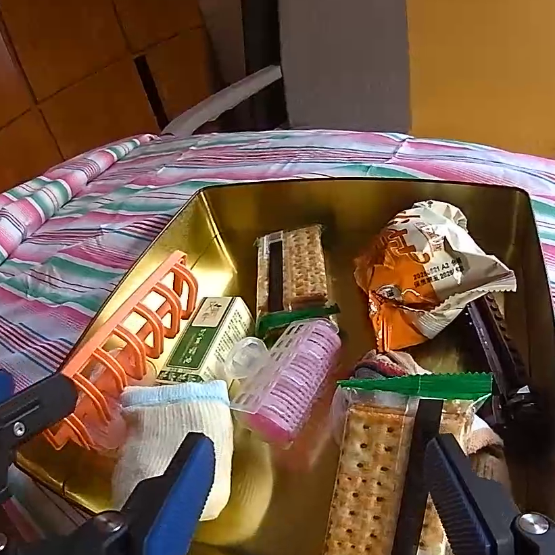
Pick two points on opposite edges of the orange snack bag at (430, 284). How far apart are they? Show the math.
True size ≈ 6.5 cm
Edge pixels: (392, 218), (452, 321)
Apparent size = sqrt((452 - 392)^2 + (321 - 218)^2) = 119 px
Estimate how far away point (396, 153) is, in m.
0.427
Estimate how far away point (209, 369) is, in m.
0.227
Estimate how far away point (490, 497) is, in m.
0.083
